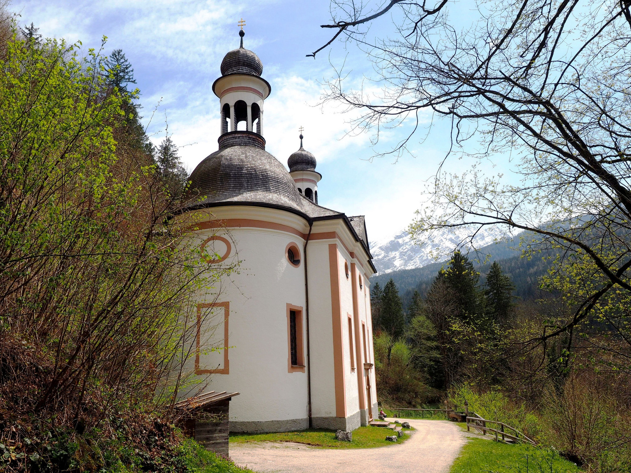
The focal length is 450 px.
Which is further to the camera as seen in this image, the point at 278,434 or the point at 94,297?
the point at 278,434

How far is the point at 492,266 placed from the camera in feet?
150

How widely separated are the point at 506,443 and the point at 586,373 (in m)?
3.84

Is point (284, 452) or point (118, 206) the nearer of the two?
point (118, 206)

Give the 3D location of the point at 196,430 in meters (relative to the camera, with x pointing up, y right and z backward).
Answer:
(-3.47, -2.12, -8.09)

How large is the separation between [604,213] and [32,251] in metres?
6.08

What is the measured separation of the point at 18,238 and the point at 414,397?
4217 centimetres

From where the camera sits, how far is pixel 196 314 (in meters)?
10.0

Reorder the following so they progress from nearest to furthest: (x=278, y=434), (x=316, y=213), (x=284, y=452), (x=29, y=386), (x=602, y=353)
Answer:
(x=29, y=386) → (x=602, y=353) → (x=284, y=452) → (x=278, y=434) → (x=316, y=213)

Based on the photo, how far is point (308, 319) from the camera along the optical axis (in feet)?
50.3

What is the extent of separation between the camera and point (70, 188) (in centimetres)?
521

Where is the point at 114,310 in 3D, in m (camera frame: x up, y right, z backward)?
(-0.87, -2.36, -5.32)

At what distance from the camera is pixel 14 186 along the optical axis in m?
4.63

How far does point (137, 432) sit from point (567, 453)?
11.5 meters

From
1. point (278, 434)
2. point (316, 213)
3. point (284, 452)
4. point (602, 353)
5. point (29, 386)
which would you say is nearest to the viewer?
point (29, 386)

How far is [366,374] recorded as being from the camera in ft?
66.1

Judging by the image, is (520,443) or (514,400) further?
(514,400)

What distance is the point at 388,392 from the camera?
136 ft

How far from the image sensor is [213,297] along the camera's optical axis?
14.1m

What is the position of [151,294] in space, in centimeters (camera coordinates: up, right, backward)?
(-77, -218, -604)

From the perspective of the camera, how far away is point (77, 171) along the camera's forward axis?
16.6 feet

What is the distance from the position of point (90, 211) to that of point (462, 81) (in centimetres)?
414

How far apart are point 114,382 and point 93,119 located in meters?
3.27
